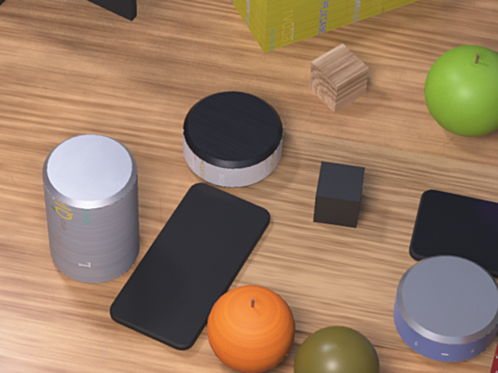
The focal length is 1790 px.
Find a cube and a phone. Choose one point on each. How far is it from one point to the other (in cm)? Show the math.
Cube: pixel (338, 78), depth ≈ 155.9 cm
Phone: pixel (190, 266), depth ≈ 146.4 cm
Difference across the image ≈ 20.3 cm
Depth difference = 155.9 - 146.4 = 9.5 cm
Straight-line distance = √(difference across the image² + depth difference²) = √(20.3² + 9.5²) = 22.4 cm
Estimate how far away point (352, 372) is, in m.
1.350
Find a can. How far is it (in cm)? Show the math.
Position in the image: (92, 207)
Edge pixels: (46, 210), (138, 207)
Apparent size = √((138 - 46)² + (210 - 207)²) = 92 px
Physical size ≈ 7.2 cm
Depth = focal length · physical size / apparent size = 1790 · 7.2 / 92 = 140.1 cm
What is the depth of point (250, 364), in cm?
137.7
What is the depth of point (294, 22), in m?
1.607
